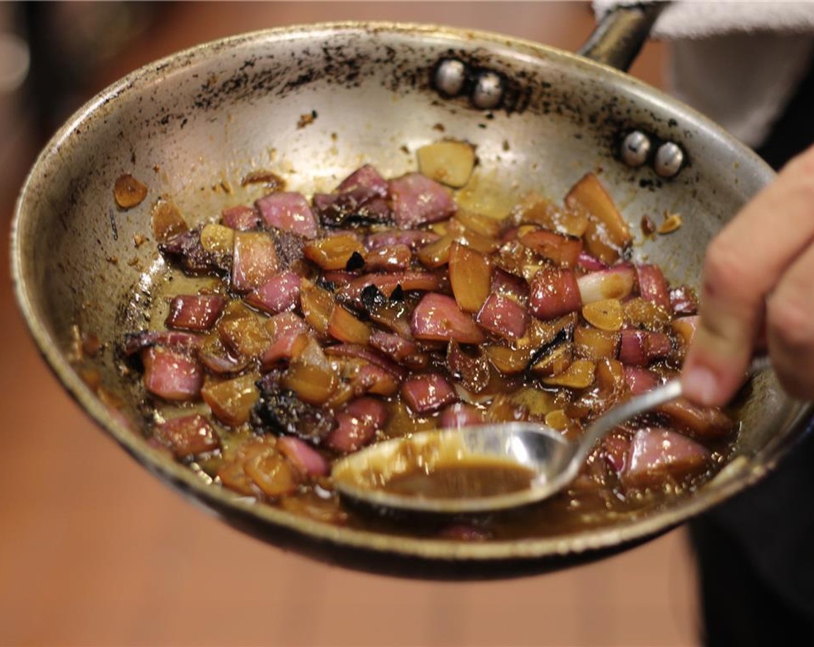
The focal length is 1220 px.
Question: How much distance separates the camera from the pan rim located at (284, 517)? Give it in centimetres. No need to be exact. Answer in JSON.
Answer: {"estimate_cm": 31}

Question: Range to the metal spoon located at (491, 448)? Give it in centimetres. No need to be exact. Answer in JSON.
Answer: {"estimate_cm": 37}

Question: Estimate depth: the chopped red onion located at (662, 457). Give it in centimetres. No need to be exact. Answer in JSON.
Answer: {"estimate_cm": 38}

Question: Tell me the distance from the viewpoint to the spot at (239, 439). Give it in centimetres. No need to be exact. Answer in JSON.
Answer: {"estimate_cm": 39}

